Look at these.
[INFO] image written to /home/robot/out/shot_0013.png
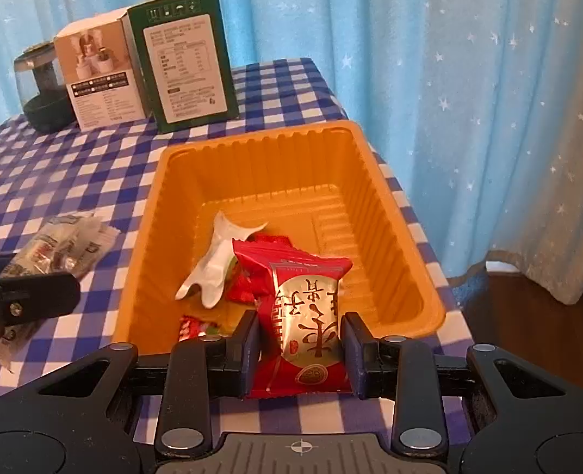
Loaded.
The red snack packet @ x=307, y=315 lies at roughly 5.0 in from the camera.
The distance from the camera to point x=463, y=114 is 32.4 in.
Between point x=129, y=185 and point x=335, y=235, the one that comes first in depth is point x=335, y=235.
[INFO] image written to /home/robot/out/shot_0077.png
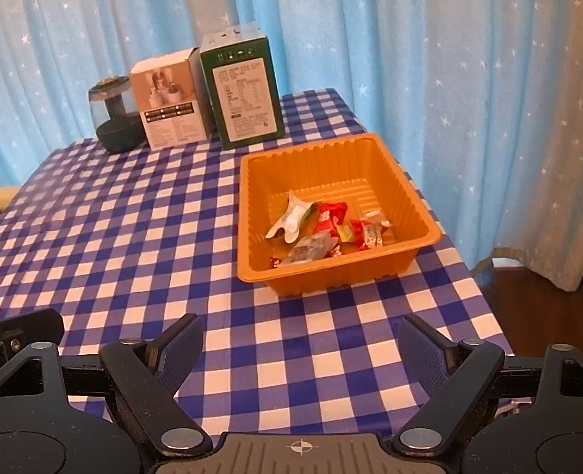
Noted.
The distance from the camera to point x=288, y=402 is 14.1 in.
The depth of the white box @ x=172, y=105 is 31.2 in.
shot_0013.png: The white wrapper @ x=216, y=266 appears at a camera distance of 13.6 in.
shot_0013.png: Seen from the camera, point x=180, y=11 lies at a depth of 18.5 in.
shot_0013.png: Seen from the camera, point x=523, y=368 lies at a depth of 3.0 in.
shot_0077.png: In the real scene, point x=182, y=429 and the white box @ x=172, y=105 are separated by 32.4 in, point to point.
